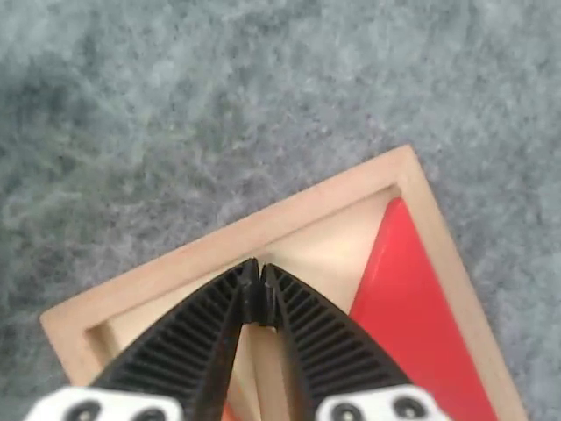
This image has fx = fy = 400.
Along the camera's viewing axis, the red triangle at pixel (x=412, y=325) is 0.129 m out.
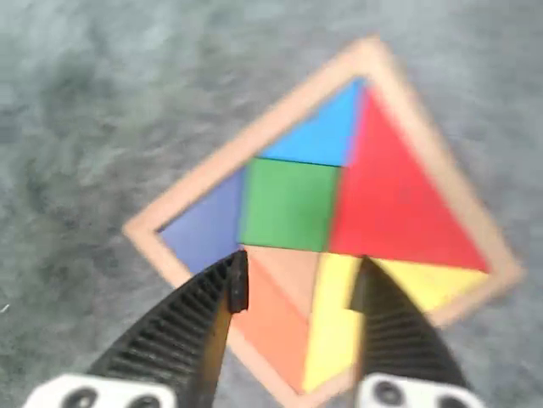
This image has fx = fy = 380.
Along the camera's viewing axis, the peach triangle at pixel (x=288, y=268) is 0.168 m out.
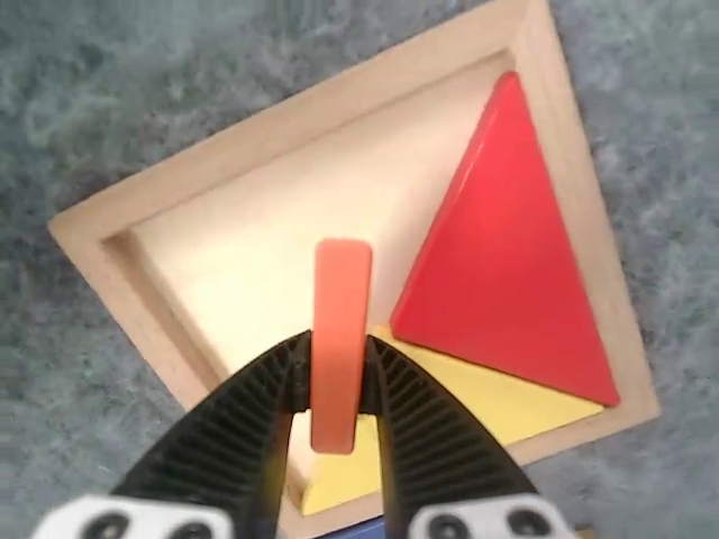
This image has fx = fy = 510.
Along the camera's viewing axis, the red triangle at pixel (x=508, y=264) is 0.129 m out.
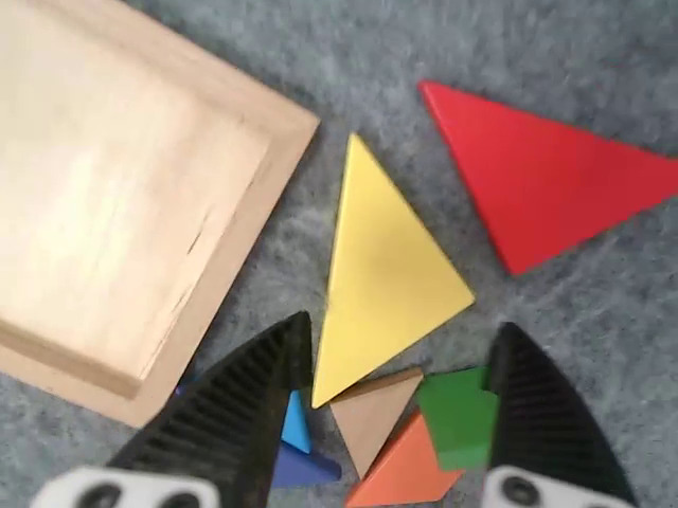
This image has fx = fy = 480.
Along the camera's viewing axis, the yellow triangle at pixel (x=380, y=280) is 0.158 m out.
